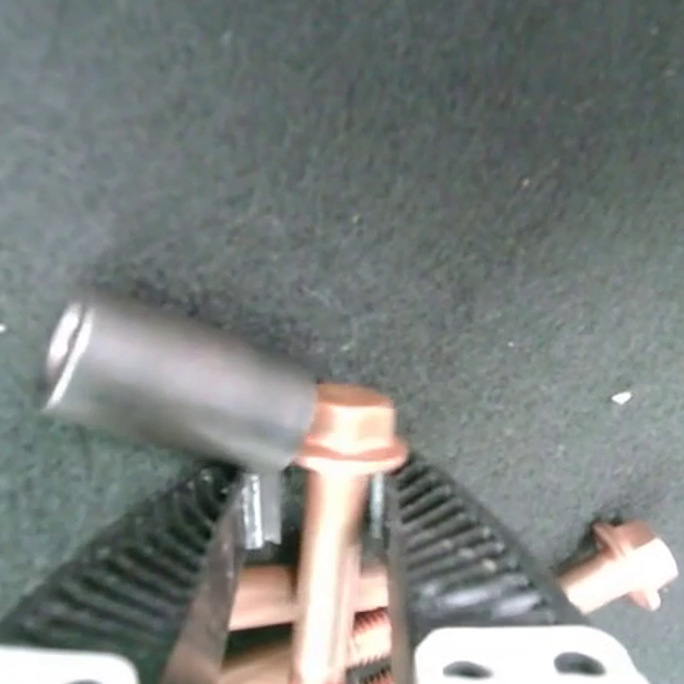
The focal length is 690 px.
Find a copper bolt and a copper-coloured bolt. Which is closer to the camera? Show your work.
Copper bolt: pixel (351, 446), depth ≈ 10.9 cm
Copper-coloured bolt: pixel (634, 564), depth ≈ 16.5 cm
Depths: 10.9 < 16.5
Closer to the camera: copper bolt
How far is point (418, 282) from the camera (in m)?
0.119
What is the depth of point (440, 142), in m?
0.108
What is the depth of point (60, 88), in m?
0.086
